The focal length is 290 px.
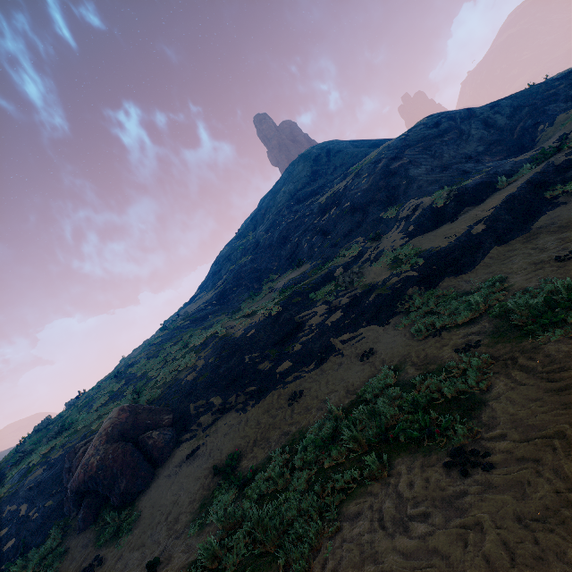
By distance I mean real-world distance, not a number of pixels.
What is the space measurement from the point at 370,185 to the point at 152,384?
20.1 m

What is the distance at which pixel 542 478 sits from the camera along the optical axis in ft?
9.21

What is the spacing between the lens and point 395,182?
2012cm

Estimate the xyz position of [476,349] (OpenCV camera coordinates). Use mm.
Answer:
(3849, 1289, 5770)

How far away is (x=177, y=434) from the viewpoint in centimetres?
1132

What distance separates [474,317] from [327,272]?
32.4ft

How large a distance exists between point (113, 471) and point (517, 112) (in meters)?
32.8

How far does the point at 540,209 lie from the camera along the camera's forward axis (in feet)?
35.0

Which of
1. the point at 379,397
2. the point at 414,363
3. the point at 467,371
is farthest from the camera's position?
the point at 414,363

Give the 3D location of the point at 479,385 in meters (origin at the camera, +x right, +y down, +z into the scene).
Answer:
(3.13, 1.61, 4.63)

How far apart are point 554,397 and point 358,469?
9.58 feet

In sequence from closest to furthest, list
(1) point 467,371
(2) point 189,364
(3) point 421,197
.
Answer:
(1) point 467,371, (2) point 189,364, (3) point 421,197

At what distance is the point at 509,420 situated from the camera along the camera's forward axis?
3721 mm

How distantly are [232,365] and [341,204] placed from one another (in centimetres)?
1615

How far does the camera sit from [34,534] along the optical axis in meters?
10.7

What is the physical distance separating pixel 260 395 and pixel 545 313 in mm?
8798

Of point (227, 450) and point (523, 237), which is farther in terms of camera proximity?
point (523, 237)

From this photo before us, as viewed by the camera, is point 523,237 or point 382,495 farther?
point 523,237

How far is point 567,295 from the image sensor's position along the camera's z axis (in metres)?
5.08

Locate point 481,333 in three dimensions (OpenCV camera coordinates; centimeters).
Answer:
(430, 105, 629)

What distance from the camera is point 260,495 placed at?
589 cm

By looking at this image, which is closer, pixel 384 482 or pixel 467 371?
pixel 384 482

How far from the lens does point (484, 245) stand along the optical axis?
10.6 metres
